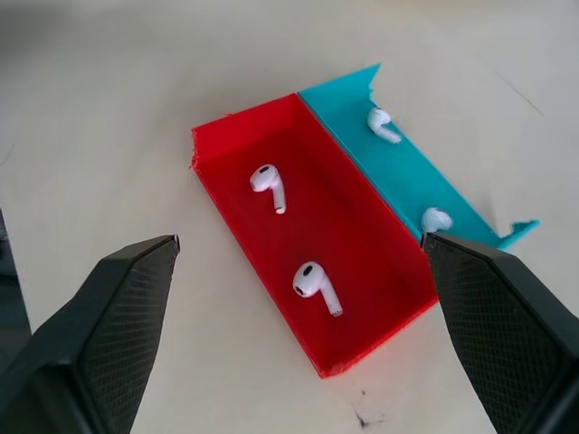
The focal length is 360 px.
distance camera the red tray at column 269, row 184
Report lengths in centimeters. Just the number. 24.5
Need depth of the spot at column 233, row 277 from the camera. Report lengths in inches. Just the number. 8.3
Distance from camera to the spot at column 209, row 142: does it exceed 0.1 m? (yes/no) yes
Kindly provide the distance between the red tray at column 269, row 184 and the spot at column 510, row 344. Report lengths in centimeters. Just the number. 19.2
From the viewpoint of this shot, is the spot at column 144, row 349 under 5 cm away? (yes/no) no
